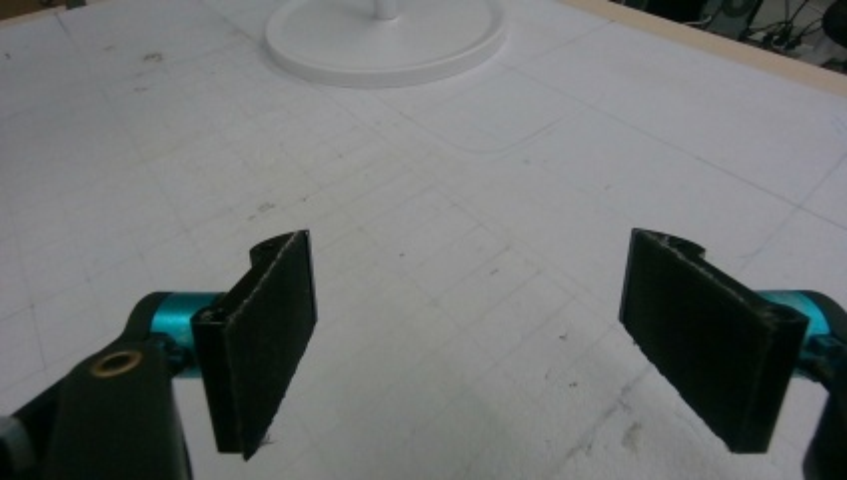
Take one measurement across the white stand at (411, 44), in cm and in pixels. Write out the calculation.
Real span: about 18.8 cm
Edges: (268, 44), (500, 44)
Span in pixels = 500 - 268 = 232 px
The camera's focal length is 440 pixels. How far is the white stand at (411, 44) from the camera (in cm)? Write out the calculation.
Distance = focal length * real span / span in pixels = 440 * 18.8 / 232 = 35.7 cm
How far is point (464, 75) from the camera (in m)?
0.326
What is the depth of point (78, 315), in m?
0.193
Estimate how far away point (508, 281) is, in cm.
19.5
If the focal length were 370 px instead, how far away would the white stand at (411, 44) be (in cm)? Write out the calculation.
Distance = focal length * real span / span in pixels = 370 * 18.8 / 232 = 30.0 cm
